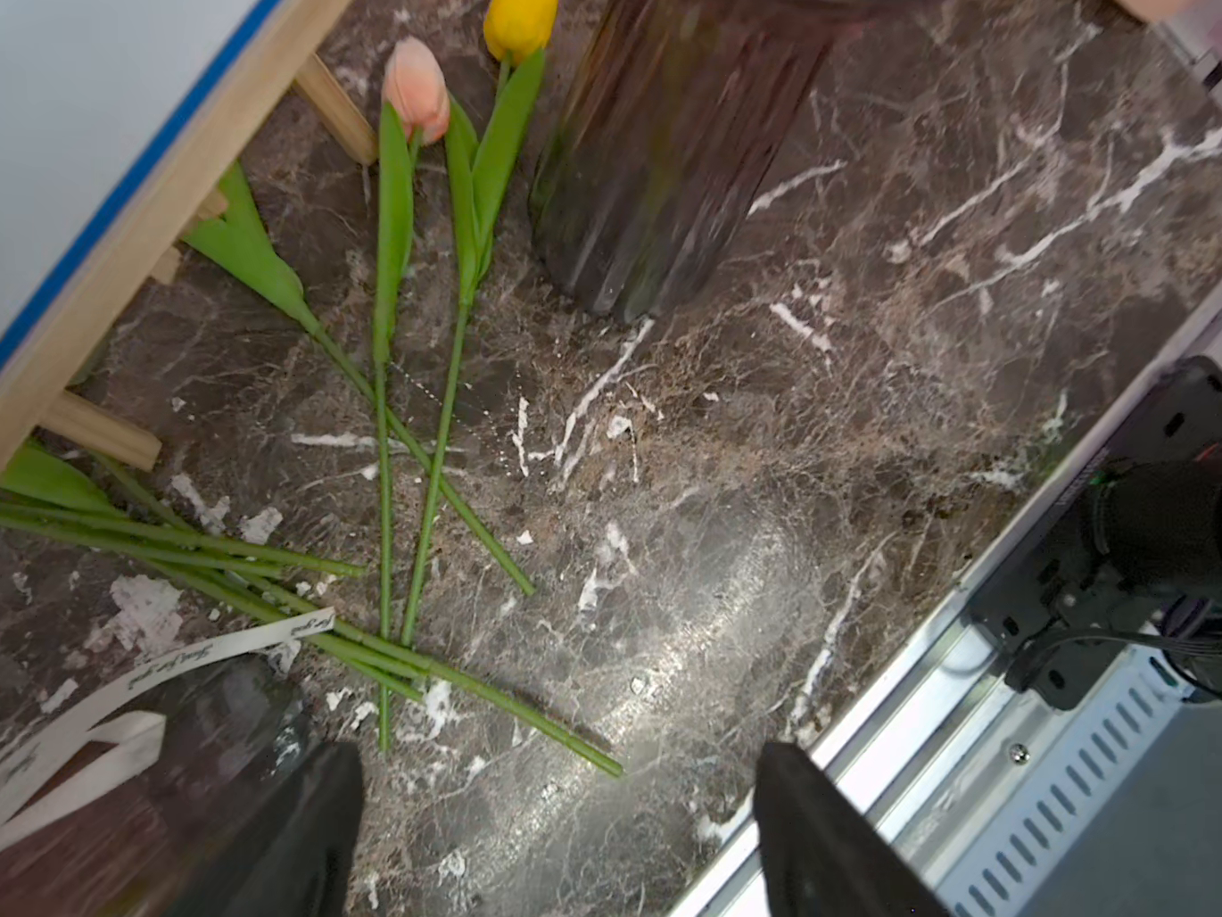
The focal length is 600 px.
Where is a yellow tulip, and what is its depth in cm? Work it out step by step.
Position in the image: (522, 5)
Opposite edges: (490, 3), (553, 23)
Span in the image = sqrt((553 - 490)^2 + (23 - 3)^2) = 66 px
True span: about 3.4 cm
Distance from the camera = focal length * true span / span in the image = 600 * 3.4 / 66 = 30.9 cm
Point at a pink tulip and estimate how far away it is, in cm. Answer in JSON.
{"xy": [414, 90], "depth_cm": 29.0}
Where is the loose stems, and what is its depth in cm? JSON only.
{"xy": [237, 560], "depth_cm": 29.2}
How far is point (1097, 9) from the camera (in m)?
0.37
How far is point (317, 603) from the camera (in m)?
0.30
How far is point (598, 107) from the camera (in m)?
0.21
